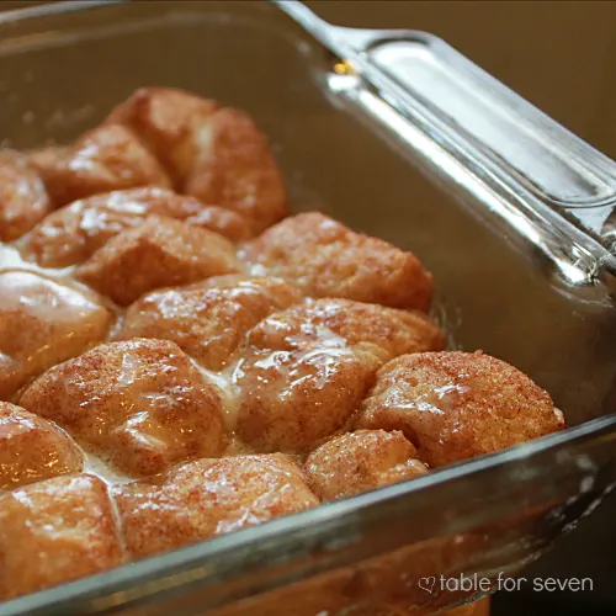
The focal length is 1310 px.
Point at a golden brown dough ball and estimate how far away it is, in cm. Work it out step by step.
Location: (117, 217)
Edge pixels: (24, 242), (240, 217)
Apparent size = √((240 − 24)² + (242 − 217)²) = 217 px
Physical size ≈ 5.6 cm
Depth = focal length × physical size ÷ apparent size = 1310 × 5.6 ÷ 217 = 33.8 cm
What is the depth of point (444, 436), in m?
0.274
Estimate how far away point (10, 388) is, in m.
0.297
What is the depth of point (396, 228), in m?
0.355
